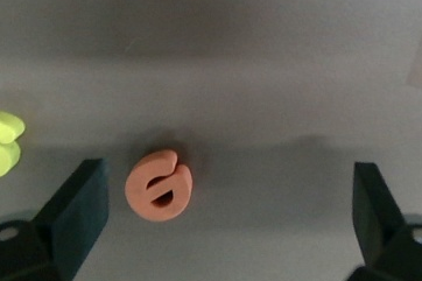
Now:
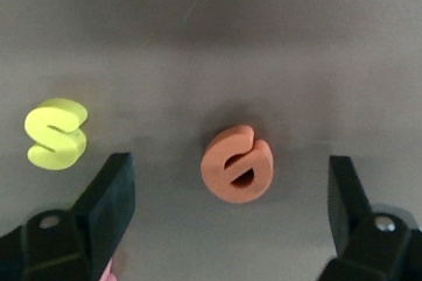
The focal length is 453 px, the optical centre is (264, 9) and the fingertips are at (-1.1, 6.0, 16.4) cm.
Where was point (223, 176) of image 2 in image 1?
[145, 195]
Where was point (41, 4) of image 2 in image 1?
out of view
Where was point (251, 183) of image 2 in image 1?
[169, 203]
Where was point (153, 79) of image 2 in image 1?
[90, 100]
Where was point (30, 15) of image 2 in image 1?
out of view
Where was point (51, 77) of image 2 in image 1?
out of view
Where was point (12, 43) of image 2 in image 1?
out of view
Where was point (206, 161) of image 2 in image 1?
[131, 180]
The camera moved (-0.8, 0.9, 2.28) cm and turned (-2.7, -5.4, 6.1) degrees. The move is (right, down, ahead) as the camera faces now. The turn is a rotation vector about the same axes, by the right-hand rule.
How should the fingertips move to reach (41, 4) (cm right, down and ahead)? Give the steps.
Same point in image 1: out of view, so can't triangulate
Depth ≈ 16.0 cm
Right of the camera = (x − centre x) × depth / focal length = (41 − 264) × 16.0 / 453 = -7.9 cm
Down from the camera = (y − centre y) × depth / focal length = (4 − 9) × 16.0 / 453 = -0.2 cm
From the fingertips = (right, down, depth) − fingertips = (-7.9, -0.2, 16.0) − (-1.1, 6.0, 16.4) = (-6.8, -6.2, -0.4) cm
Between the fingers? no
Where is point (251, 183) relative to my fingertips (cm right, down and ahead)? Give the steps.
Same point in image 1: (169, 203)
Lens distortion: small
Without the rotation = (169, 203) rotated by (2.7, 5.4, -6.1) degrees = (233, 182)
Parallax in x = 233 − 251 = -18 px
Pixels from centre = 233 − 264 = -31 px
Depth = (focal length × move right − pixels from centre × move ahead) / parallax = (453 × (-0.8) − (-31) × 2.28) / (-18) = (-362.4 − (-70.68)) / (-18) = -291.72 / (-18) = 16.2 cm
Right of the camera = (x − centre x) × depth / focal length = (251 − 264) × 16.2 / 453 = -0.5 cm
Down from the camera = (y − centre y) × depth / focal length = (183 − 9) × 16.2 / 453 = 6.2 cm
From the fingertips = (right, down, depth) − fingertips = (-0.5, 6.2, 16.2) − (-1.1, 6.0, 16.4) = (0.6, 0.2, -0.2) cm
Between the fingers? yes
